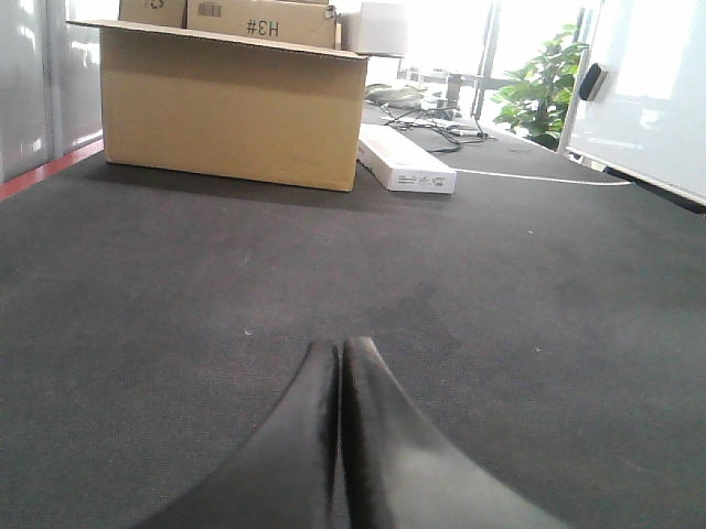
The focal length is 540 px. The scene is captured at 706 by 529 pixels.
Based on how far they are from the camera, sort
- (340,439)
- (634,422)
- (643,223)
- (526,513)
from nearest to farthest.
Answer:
(526,513), (340,439), (634,422), (643,223)

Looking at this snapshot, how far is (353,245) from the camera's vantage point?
733mm

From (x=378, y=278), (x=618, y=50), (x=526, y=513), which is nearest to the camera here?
(x=526, y=513)

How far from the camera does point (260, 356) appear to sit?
0.45 meters

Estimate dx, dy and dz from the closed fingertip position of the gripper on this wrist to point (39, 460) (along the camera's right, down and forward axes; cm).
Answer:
(-17.7, 9.8, 19.9)

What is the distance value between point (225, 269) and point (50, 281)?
0.563ft

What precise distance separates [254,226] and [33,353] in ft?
1.23

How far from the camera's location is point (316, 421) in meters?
0.08

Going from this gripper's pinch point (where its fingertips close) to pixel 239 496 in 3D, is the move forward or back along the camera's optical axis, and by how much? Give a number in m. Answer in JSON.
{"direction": "back", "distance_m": 0.058}

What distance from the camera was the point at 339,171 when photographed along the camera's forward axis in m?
0.98

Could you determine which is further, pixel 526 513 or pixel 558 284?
pixel 558 284

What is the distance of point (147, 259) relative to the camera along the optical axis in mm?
607

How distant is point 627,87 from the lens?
1.52 meters

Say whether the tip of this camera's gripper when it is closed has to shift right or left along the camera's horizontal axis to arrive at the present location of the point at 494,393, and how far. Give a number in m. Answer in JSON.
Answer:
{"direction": "right", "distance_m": 0.122}

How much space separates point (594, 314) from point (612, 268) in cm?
19.5

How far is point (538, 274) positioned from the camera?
714 millimetres

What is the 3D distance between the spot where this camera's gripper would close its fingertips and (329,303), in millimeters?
439

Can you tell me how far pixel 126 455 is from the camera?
0.33 meters

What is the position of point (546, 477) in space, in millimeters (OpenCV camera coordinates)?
(132, 154, 357)

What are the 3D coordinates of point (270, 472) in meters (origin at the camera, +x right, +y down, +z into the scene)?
(-0.009, 0.029, 0.069)

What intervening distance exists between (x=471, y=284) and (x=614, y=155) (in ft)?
3.69

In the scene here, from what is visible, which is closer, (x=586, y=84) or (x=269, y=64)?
(x=269, y=64)

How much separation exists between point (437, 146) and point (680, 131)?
2.049 ft

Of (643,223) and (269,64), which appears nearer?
(269,64)

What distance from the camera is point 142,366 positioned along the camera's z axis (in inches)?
16.45

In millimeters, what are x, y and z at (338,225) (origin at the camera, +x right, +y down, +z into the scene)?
(-7, -24, 809)

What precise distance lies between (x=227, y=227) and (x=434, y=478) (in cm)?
69.5
